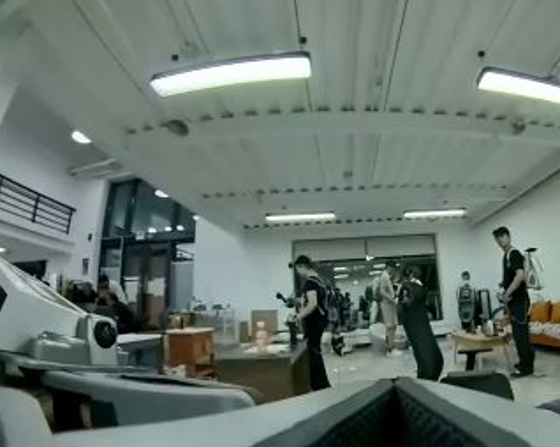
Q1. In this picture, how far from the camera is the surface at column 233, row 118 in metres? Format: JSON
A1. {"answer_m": 2.92}

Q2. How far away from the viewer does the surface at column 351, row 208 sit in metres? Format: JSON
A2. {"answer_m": 4.89}

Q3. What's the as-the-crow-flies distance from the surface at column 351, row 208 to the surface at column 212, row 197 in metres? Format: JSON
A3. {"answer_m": 2.49}

